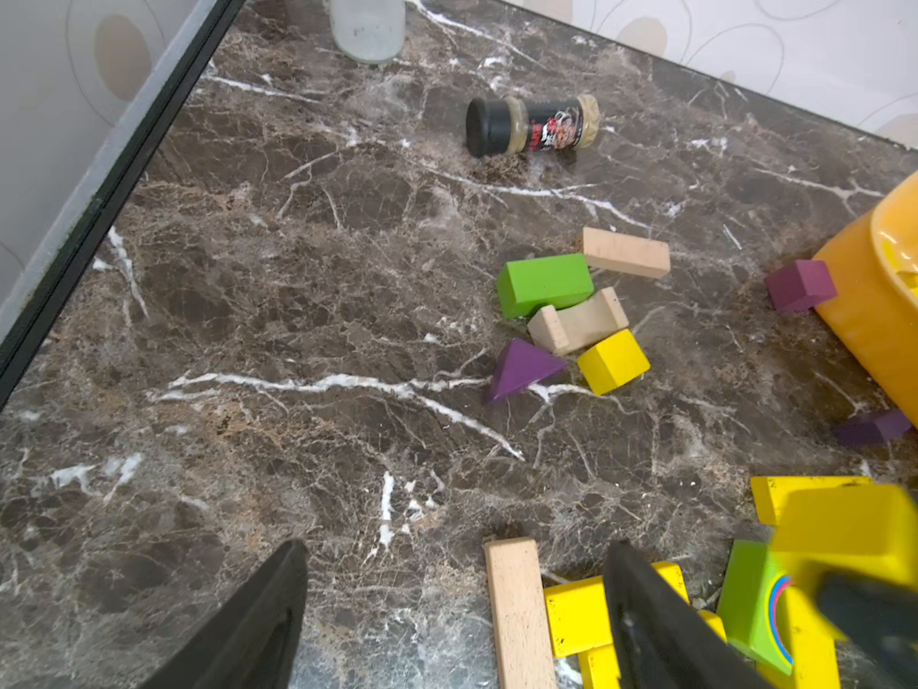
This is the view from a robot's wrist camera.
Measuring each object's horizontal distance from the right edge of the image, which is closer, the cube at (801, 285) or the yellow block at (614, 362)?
The cube
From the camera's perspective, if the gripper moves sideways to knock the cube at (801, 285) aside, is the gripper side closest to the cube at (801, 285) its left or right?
Right
